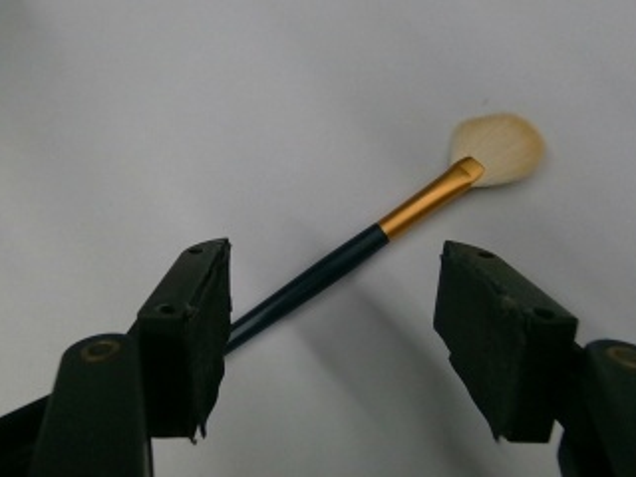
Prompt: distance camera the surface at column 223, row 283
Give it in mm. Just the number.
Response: 93

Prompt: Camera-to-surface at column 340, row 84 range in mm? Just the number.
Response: 152

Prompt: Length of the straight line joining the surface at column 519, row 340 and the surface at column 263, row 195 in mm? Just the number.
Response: 96

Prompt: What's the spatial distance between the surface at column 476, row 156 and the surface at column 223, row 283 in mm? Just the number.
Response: 87

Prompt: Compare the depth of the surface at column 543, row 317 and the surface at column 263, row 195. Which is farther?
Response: surface at column 263, row 195

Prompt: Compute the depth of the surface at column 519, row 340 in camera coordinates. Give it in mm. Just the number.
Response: 70

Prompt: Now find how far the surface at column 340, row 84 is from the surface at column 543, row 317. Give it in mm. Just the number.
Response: 109

